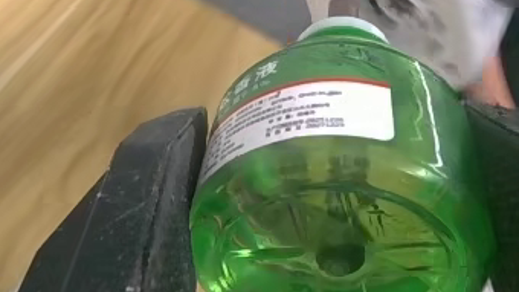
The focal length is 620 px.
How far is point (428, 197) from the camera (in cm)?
7.7
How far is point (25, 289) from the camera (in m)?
0.06
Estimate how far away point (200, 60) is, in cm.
53.8
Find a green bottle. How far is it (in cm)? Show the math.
Location: (342, 225)
Edge pixels: (191, 218), (474, 154)
Apparent span = sqrt((474 - 191)**2 + (218 - 154)**2) = 290 px
True span ~ 4.1 cm
Distance = focal length * true span / apparent span = 620 * 4.1 / 290 = 8.8 cm
